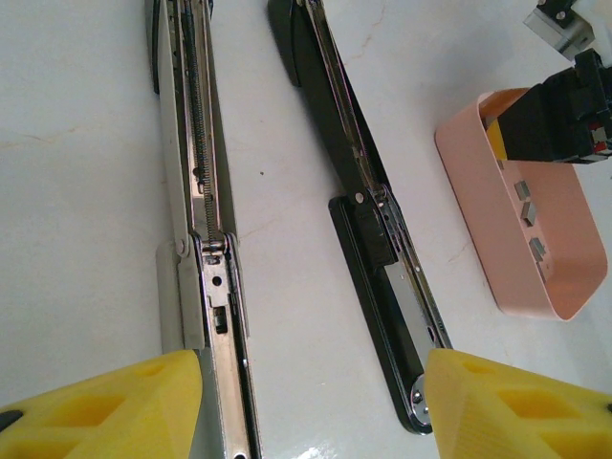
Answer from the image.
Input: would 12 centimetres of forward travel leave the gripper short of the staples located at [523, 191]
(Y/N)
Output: Y
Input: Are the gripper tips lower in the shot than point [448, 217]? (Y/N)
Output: Y
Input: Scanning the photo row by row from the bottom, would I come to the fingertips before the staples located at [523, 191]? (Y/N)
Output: Y
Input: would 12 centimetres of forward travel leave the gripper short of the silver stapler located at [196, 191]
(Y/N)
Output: N
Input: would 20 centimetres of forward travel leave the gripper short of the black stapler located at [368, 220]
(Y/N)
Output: N
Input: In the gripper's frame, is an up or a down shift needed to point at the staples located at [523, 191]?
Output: down
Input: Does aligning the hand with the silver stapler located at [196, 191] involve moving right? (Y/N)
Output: N
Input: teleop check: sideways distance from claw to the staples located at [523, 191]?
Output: 20.8 centimetres to the right
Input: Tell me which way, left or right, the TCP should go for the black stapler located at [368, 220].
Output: right
